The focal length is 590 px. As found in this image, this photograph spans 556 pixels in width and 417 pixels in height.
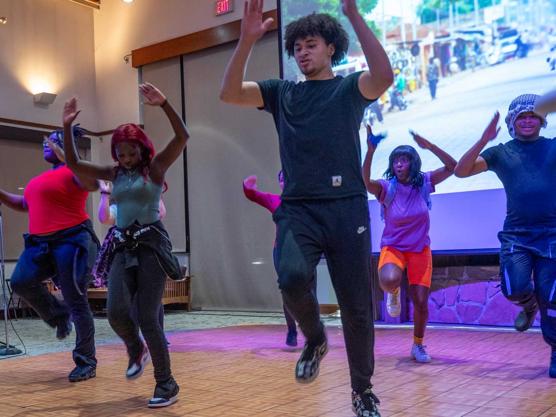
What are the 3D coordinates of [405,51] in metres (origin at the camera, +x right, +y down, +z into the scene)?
(1.48, -1.82, 6.85)

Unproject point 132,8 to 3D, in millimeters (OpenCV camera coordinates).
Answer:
(-2735, -3760, 11170)

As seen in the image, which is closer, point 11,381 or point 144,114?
point 11,381

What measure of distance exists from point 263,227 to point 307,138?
6997 millimetres

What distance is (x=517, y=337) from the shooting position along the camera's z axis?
18.1 feet

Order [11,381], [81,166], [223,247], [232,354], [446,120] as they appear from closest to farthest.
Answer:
[81,166]
[11,381]
[232,354]
[446,120]
[223,247]

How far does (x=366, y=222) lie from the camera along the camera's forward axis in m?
2.49

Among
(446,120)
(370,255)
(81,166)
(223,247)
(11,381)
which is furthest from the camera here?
(223,247)

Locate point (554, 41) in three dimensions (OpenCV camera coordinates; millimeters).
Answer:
(2703, -1637, 5754)

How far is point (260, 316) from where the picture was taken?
29.1ft

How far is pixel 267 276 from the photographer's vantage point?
9378mm

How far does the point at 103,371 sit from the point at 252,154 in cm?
555

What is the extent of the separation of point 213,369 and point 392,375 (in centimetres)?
135

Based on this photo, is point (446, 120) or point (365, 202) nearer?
point (365, 202)

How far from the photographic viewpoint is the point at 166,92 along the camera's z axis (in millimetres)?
10707

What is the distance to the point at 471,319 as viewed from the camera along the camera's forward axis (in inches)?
253

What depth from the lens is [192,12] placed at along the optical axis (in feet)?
33.8

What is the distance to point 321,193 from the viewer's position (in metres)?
2.42

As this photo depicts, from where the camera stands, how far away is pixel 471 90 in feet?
20.6

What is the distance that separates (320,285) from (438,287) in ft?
6.07

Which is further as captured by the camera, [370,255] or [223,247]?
[223,247]

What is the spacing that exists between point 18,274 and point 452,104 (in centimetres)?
463

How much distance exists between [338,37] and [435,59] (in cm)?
434
